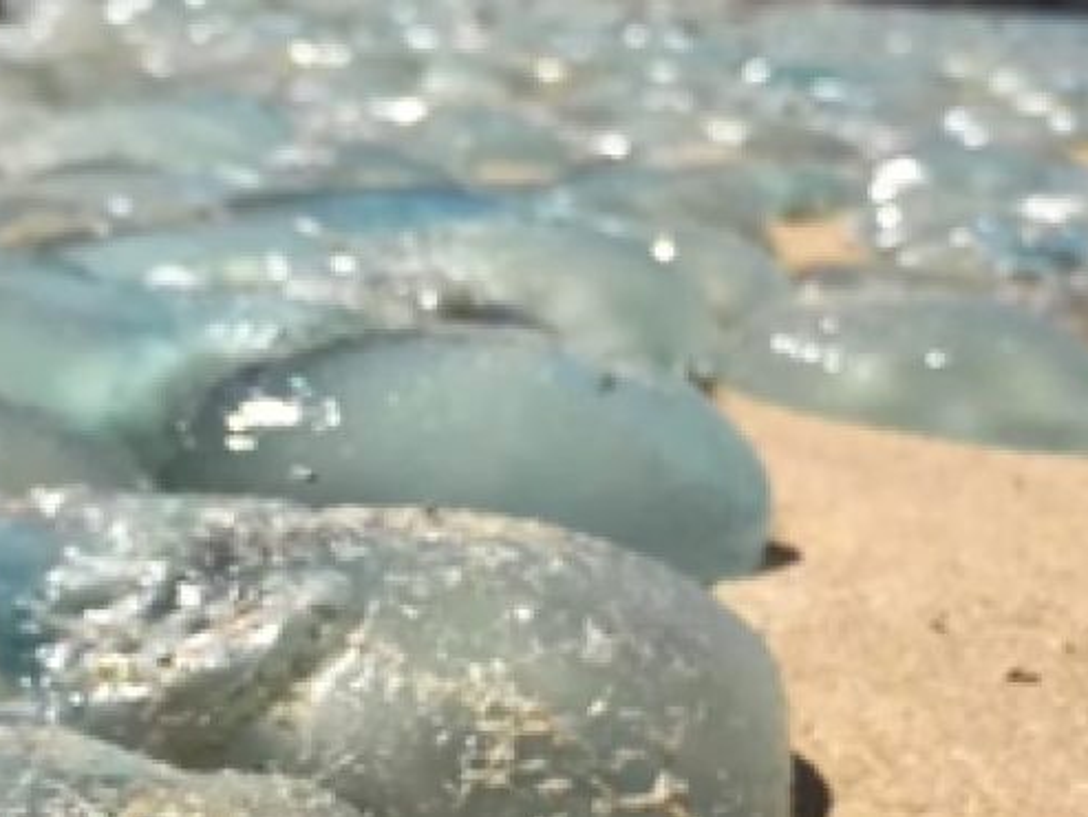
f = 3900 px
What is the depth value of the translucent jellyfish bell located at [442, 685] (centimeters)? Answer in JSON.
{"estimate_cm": 84.9}
